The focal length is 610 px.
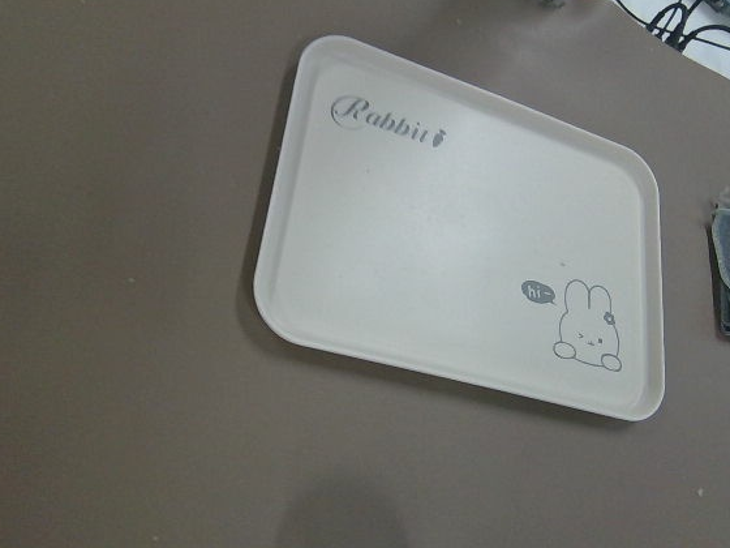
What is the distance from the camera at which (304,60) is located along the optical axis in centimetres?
45.7

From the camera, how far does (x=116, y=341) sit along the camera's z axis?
34.9 cm

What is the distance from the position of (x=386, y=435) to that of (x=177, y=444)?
0.146 metres

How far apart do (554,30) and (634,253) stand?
22.8cm

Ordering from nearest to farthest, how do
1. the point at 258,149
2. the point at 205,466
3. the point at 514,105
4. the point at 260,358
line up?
the point at 205,466
the point at 260,358
the point at 258,149
the point at 514,105

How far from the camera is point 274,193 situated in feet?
1.354

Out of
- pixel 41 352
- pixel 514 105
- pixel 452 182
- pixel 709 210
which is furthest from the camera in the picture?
pixel 709 210

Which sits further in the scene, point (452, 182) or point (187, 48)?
point (452, 182)

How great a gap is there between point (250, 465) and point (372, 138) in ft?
0.827

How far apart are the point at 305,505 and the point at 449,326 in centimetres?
16.4

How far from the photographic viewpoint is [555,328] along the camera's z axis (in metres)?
0.502

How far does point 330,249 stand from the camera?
1.384ft

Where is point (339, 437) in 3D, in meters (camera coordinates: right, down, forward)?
(-0.017, 0.110, 0.406)

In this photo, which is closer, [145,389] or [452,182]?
[145,389]

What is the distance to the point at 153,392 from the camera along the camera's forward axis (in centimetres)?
35.2

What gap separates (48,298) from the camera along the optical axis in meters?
0.341

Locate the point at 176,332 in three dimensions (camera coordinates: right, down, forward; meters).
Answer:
(-0.114, 0.035, 0.364)

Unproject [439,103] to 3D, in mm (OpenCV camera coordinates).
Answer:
(62, -141, 504)

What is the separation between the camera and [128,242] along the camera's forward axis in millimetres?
368

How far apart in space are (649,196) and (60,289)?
509mm

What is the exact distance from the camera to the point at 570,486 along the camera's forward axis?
46.5 cm

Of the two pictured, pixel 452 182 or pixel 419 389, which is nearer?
pixel 419 389

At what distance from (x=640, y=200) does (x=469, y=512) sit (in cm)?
33.6
